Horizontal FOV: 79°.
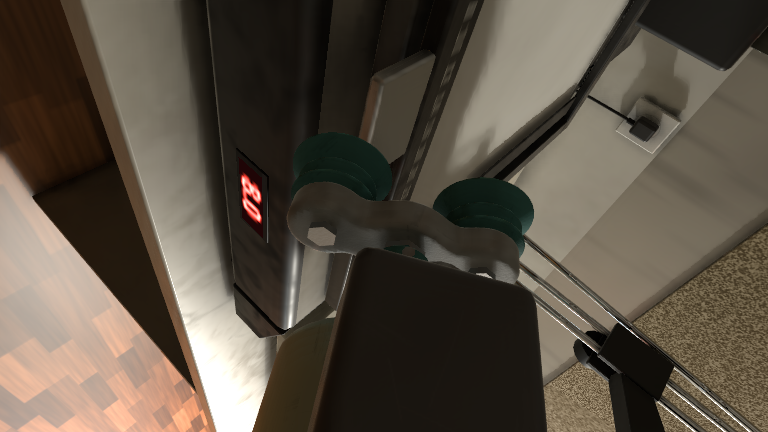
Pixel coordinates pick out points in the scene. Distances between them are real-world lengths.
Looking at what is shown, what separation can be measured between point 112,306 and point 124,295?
67.8 cm

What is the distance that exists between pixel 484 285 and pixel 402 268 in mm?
14

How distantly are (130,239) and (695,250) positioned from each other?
47.46 inches

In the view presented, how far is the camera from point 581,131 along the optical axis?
101.2 centimetres

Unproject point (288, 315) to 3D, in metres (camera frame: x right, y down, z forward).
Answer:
(-0.065, 0.068, 0.320)

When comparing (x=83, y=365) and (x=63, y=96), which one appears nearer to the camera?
(x=63, y=96)

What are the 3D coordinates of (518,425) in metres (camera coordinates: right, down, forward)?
(0.018, 0.028, 0.063)

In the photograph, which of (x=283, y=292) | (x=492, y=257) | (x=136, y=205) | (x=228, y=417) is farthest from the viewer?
(x=228, y=417)

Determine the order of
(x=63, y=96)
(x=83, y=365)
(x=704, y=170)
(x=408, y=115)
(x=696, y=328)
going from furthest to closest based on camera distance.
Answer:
(x=83, y=365), (x=696, y=328), (x=63, y=96), (x=704, y=170), (x=408, y=115)

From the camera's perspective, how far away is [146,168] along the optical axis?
23.1 cm

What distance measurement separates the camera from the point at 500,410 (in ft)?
0.210

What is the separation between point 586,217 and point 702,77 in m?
0.393

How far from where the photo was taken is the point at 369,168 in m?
0.144

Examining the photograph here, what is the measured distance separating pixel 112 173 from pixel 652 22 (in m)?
1.135

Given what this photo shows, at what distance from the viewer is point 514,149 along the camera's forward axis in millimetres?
417

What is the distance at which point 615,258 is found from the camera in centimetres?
111.8

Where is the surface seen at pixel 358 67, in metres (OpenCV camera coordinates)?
(-0.010, -0.059, 0.188)

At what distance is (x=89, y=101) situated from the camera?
3.321 ft

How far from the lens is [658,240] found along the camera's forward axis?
40.25 inches

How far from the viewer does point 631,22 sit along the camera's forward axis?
1.394 feet

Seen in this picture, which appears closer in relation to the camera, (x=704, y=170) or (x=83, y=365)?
(x=704, y=170)

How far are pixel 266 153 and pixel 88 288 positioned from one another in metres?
1.442

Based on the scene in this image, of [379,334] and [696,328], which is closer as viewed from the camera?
[379,334]
